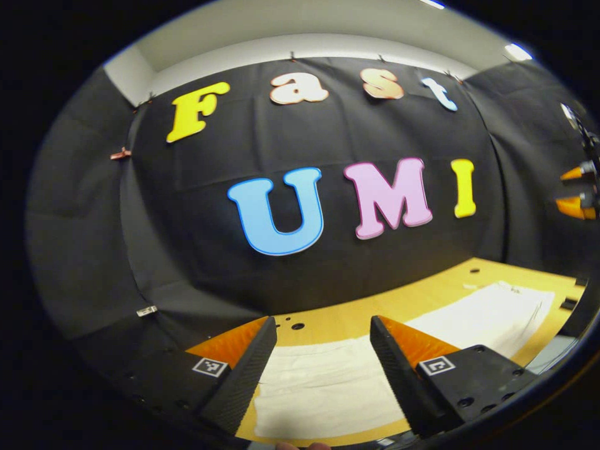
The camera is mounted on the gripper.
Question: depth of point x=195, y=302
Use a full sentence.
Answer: The distance between the lens and point x=195, y=302 is 67.7 centimetres.

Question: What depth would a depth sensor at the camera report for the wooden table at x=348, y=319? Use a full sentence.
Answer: The wooden table at x=348, y=319 lies at roughly 66.5 centimetres from the camera.

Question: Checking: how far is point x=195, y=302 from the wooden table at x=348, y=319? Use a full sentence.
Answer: The real-world distance between point x=195, y=302 and the wooden table at x=348, y=319 is approximately 61.3 centimetres.

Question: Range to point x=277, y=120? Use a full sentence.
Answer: Point x=277, y=120 has a depth from the camera of 60.4 centimetres.

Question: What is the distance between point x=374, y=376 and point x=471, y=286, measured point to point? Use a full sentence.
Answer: As the crow flies, point x=374, y=376 to point x=471, y=286 is 60.0 centimetres.

